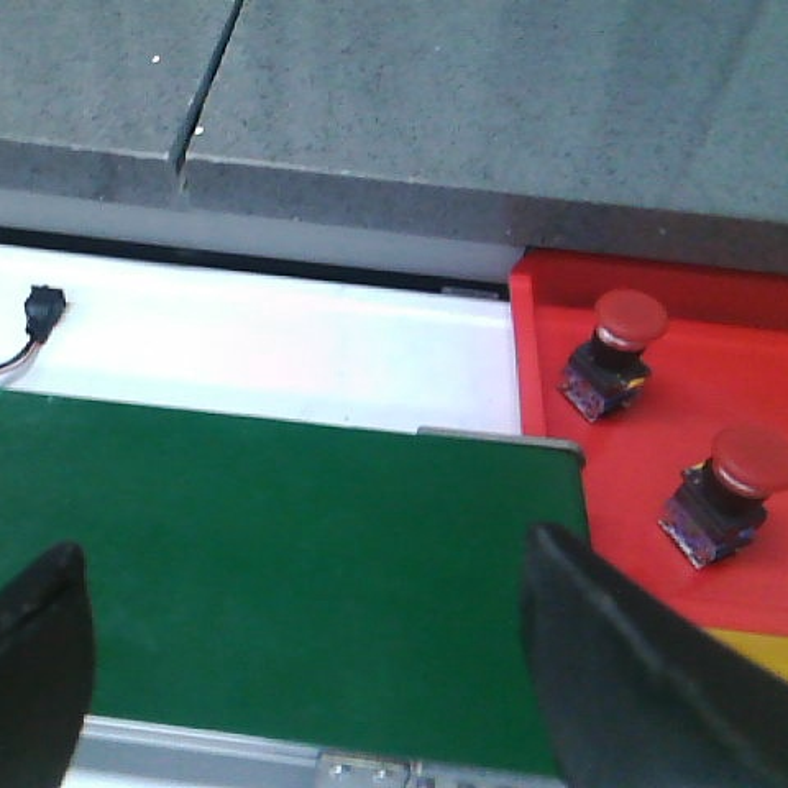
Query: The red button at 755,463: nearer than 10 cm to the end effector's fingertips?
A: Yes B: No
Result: B
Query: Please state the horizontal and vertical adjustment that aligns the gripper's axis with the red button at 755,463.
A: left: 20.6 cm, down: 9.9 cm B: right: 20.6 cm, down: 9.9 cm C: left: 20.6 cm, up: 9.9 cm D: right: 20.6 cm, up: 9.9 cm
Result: B
